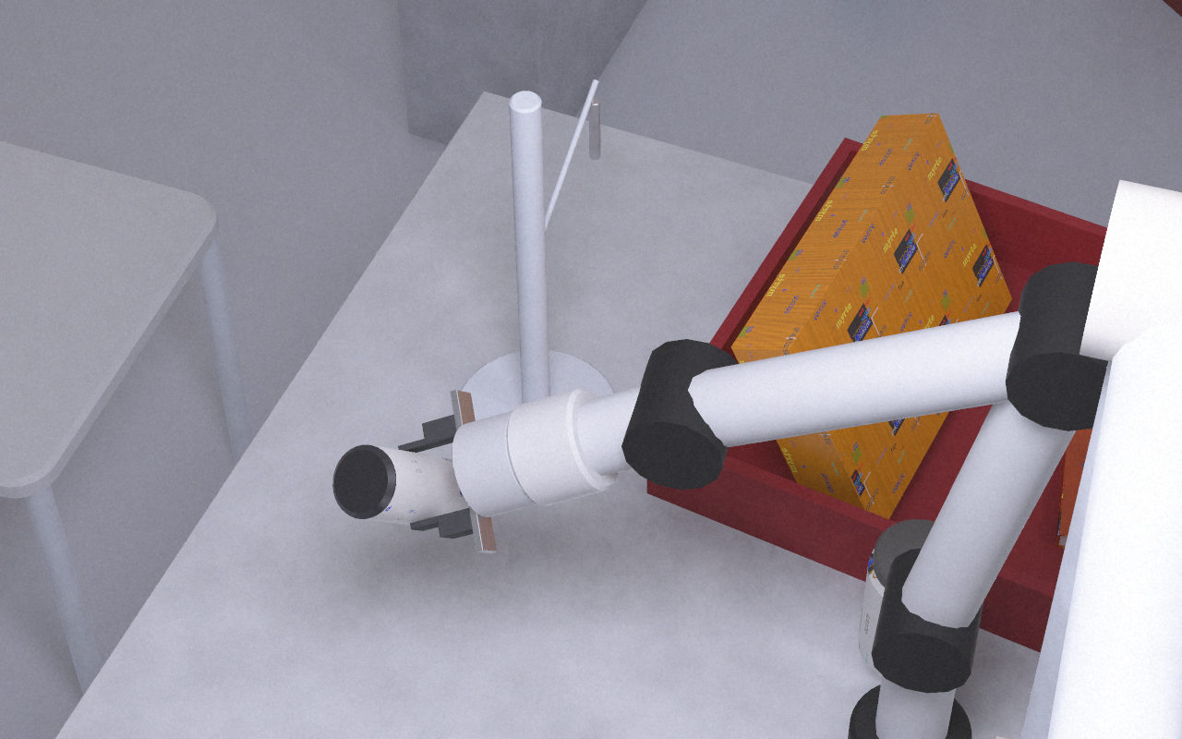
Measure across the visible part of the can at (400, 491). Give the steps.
True size ≈ 5.2 cm
Endpoints: (396, 523), (406, 451)
Apparent size = √((406 − 396)² + (523 − 451)²) = 73 px
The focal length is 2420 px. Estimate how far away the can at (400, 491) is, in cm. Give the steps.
Distance = focal length × true size ÷ apparent size = 2420 × 5.2 ÷ 73 = 172.4 cm
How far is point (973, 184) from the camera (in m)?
2.172
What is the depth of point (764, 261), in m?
2.110
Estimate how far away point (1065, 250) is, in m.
2.161
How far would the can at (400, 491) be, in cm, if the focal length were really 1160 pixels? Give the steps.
Distance = focal length × true size ÷ apparent size = 1160 × 5.2 ÷ 73 = 82.6 cm
